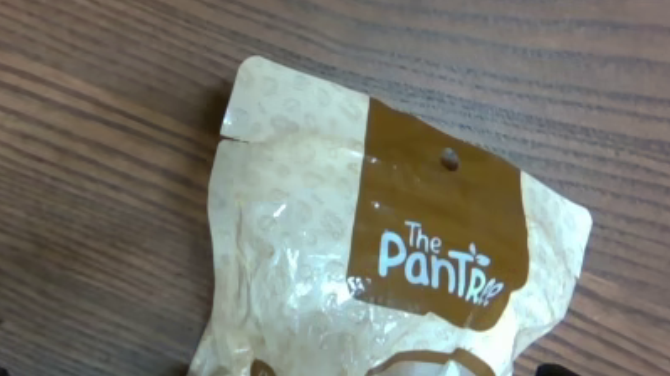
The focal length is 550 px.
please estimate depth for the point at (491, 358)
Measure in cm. 19.3cm
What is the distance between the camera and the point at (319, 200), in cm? 15.8cm
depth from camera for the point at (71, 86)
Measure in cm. 19.7cm
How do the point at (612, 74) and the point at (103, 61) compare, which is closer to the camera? The point at (103, 61)
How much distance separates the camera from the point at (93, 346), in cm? 19.6cm
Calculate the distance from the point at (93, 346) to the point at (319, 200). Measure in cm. 11.1cm
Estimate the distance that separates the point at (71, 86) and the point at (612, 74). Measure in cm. 21.3cm
